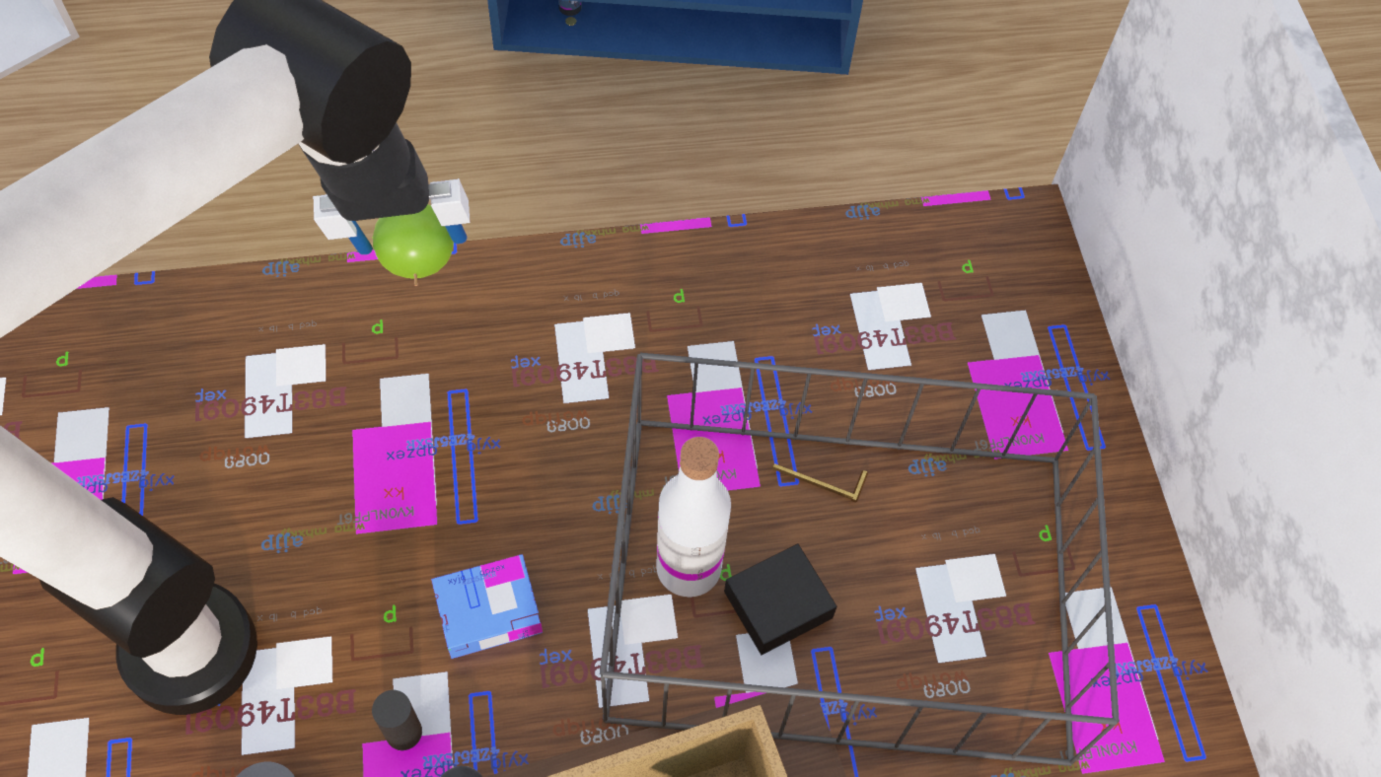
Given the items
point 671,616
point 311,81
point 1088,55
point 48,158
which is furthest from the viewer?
point 1088,55

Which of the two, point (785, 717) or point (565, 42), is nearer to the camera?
point (785, 717)

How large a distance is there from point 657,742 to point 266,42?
0.58 meters

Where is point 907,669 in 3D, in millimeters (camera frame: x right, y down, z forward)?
(193, 250, 1238)

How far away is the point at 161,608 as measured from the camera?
1036mm

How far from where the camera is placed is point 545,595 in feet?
4.13

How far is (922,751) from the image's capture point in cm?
119.7

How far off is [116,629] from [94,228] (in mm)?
375

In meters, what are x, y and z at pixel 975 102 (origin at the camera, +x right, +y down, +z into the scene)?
(0.526, -0.530, 2.568)

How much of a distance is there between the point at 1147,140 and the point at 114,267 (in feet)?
5.68

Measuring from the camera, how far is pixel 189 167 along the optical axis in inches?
31.87

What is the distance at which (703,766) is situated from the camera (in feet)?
3.84

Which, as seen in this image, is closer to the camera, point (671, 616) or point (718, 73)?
point (671, 616)

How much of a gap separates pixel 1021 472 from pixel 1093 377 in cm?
13.8

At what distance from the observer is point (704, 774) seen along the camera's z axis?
118.2 centimetres

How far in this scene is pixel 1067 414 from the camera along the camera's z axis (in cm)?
137.0

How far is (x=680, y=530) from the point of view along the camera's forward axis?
3.745 feet
